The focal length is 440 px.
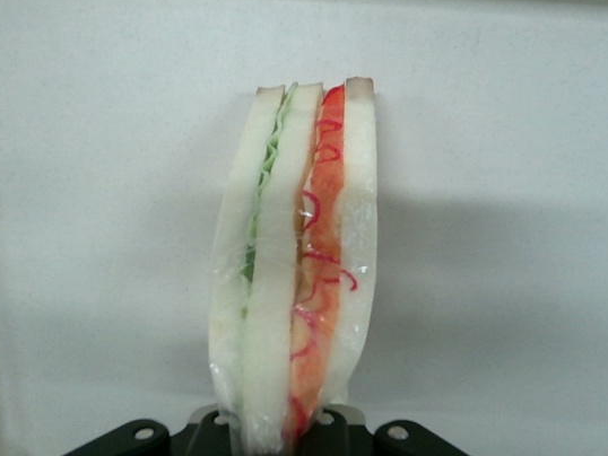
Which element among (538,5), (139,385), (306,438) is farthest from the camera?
(139,385)

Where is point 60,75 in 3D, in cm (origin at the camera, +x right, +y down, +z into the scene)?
(-10.5, -6.6, 19.5)

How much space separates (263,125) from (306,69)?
0.138 feet

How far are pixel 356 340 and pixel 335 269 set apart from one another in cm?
2.1

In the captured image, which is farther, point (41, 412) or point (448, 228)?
point (41, 412)

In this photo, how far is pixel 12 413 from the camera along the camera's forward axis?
233 millimetres

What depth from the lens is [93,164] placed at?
0.665ft

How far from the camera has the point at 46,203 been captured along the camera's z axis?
0.208m

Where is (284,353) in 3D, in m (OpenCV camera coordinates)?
(-0.005, 0.032, 0.112)

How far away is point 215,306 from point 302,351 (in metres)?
0.028

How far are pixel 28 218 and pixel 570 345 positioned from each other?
0.891 feet

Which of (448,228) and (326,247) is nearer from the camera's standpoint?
(326,247)

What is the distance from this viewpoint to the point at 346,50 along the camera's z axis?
0.616 ft

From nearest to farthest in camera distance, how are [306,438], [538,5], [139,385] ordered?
[306,438] < [538,5] < [139,385]

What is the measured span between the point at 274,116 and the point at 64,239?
0.121m

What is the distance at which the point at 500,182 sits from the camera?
197 mm

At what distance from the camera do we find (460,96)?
190 millimetres

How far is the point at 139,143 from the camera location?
0.656 feet

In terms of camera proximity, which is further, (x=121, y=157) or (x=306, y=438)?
(x=121, y=157)

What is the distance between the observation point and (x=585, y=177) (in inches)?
7.69

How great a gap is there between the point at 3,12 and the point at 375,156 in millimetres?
168

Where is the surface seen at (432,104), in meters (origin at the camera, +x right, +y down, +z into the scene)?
(0.056, -0.054, 0.191)

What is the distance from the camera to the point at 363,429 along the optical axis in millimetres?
119
